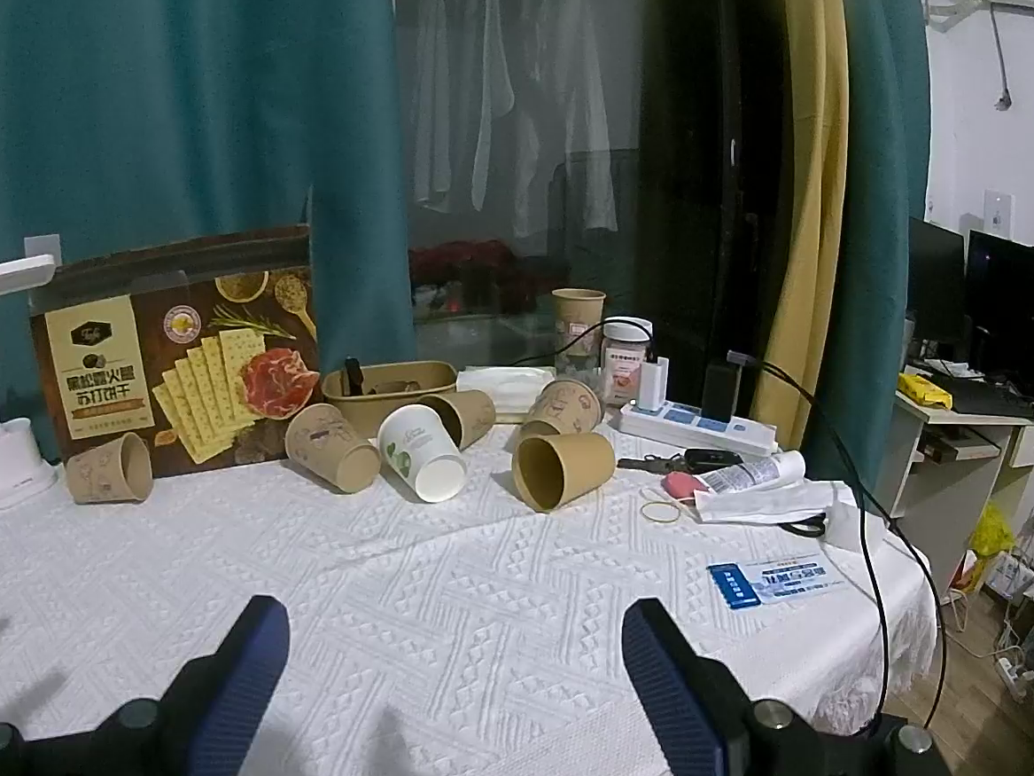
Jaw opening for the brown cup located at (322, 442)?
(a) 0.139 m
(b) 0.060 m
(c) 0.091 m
b
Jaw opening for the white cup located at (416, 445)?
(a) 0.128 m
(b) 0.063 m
b
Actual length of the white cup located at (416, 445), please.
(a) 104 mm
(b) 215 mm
a
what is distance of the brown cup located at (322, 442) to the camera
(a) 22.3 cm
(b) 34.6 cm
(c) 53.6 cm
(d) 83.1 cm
c
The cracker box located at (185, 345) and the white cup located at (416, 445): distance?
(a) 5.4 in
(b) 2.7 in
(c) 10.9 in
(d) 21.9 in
c
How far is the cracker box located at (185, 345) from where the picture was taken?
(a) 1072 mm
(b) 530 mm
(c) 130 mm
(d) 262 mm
b
